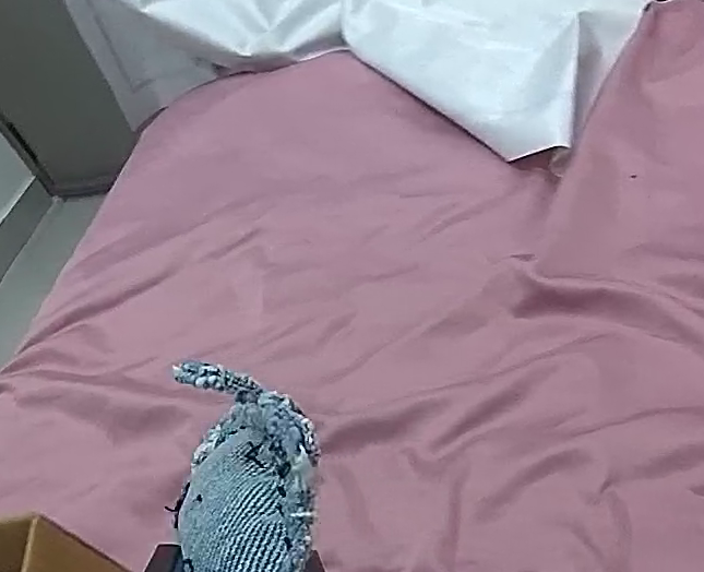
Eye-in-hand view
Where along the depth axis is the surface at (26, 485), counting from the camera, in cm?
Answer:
44.1
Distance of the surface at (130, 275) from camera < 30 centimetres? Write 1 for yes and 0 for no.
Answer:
0
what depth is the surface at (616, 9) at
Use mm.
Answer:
499
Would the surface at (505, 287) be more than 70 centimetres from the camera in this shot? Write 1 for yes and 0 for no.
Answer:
0
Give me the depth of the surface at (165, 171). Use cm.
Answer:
62.1
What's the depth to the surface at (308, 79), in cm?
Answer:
61.4
